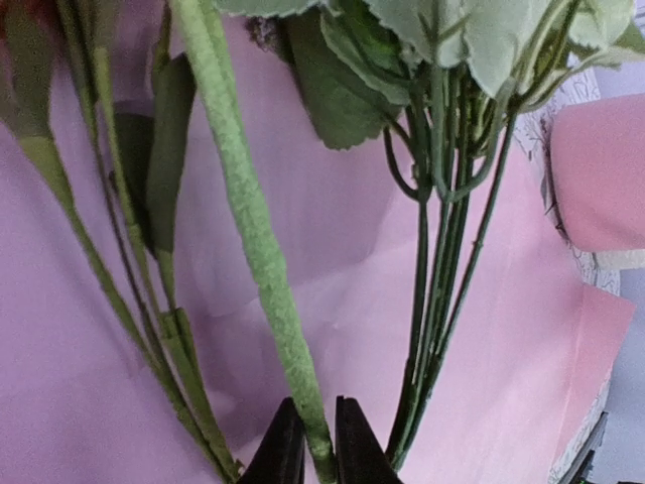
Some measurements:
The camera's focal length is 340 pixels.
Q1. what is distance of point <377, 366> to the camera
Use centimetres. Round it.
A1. Approximately 11 centimetres.

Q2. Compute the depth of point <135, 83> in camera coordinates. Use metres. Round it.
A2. Approximately 0.08 metres.

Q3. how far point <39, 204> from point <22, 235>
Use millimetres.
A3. Approximately 9 millimetres.

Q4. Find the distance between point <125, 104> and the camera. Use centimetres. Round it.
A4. Approximately 7 centimetres.

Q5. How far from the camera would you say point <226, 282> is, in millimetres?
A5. Approximately 89 millimetres.

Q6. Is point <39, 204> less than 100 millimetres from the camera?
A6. Yes.

